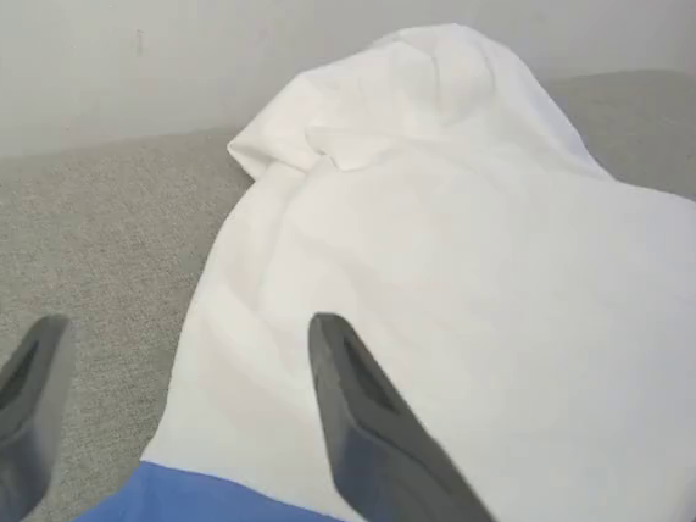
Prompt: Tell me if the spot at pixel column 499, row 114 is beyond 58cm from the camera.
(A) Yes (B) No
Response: (B)

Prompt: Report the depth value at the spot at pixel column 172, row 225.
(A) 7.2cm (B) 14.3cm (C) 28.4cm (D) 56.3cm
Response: (C)

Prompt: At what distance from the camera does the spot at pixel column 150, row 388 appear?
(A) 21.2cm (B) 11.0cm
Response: (A)

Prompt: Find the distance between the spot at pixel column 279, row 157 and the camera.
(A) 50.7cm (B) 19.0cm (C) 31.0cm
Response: (C)

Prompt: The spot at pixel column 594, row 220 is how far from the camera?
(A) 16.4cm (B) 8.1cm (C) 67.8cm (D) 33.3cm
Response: (D)

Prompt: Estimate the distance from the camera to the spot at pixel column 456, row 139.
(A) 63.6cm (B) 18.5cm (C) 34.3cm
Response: (C)

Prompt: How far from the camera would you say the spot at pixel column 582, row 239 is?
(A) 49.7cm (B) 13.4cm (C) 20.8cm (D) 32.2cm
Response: (D)

